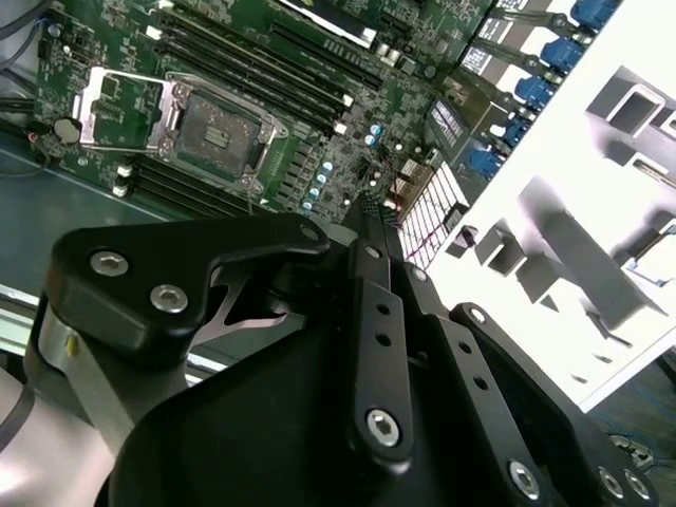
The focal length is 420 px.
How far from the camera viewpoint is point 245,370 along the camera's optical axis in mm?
72

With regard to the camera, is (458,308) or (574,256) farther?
(574,256)

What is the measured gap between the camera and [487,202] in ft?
0.674

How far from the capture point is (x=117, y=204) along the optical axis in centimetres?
36.7

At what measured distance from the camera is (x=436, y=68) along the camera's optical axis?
31.0 cm

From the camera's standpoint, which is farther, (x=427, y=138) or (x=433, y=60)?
(x=427, y=138)

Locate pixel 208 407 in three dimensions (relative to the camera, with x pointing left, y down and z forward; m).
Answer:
(0.019, 0.023, 0.062)

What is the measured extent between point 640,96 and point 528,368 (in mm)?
305

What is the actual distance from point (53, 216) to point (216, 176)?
0.128 meters

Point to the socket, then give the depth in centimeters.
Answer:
[217,133], 34.2 centimeters

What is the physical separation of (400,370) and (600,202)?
38.6 centimetres

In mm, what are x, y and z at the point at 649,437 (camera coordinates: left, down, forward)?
(-1399, 834, 1853)

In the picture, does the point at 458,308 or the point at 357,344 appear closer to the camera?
the point at 357,344

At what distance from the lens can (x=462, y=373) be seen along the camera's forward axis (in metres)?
0.083

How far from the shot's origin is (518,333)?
1.552ft

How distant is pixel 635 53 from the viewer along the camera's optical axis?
1.035 feet

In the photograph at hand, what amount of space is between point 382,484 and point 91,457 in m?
0.445

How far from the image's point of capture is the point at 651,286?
16.91 inches
